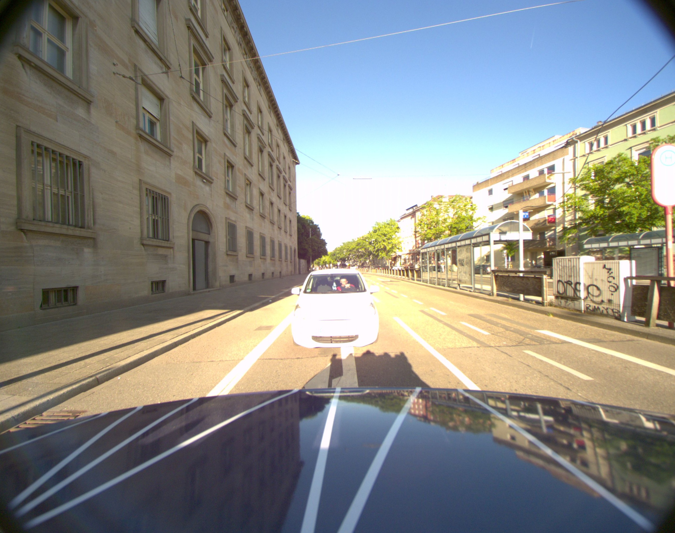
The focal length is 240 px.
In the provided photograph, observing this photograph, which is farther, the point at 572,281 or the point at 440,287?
the point at 440,287

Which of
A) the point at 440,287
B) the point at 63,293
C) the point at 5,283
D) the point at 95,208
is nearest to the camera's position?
the point at 5,283

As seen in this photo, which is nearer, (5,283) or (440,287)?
(5,283)

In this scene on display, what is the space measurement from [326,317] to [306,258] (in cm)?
5217

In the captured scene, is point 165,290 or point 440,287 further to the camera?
point 440,287

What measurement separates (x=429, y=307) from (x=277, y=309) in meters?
6.00

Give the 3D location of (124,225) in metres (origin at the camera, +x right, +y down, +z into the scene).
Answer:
(-7.45, -1.51, 8.22)

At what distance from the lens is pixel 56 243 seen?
6.24 m

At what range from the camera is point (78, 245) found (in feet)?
22.2

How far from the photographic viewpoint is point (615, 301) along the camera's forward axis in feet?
17.4

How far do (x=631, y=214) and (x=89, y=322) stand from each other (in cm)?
3271

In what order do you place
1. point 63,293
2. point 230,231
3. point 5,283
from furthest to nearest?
point 230,231
point 63,293
point 5,283

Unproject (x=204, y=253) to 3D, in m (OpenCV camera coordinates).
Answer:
(-7.81, -0.91, 13.82)

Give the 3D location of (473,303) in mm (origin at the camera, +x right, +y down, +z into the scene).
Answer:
(5289, 1341, 9343)

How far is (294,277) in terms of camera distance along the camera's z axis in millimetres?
31494

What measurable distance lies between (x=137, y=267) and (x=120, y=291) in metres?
1.06

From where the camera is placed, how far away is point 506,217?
36815 millimetres

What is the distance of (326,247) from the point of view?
231 ft

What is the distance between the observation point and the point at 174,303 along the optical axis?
32.6 ft

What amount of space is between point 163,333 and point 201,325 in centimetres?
96

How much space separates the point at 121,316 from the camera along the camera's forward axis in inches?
294

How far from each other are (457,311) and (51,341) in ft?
34.5

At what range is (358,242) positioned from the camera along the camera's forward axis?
3148 inches
